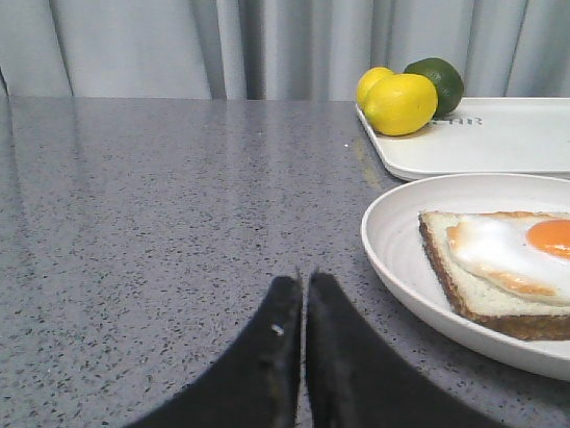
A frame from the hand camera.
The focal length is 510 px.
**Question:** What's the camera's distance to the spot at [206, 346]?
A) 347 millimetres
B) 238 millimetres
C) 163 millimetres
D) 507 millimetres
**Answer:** B) 238 millimetres

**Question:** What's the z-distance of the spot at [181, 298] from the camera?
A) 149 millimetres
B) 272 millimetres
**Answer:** B) 272 millimetres

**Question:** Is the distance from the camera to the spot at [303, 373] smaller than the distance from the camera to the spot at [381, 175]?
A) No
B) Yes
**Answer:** B) Yes

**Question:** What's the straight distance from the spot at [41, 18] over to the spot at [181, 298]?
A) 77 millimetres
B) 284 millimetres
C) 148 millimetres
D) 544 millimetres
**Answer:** D) 544 millimetres

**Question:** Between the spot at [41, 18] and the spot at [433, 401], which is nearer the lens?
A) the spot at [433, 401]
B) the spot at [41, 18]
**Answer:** A) the spot at [433, 401]

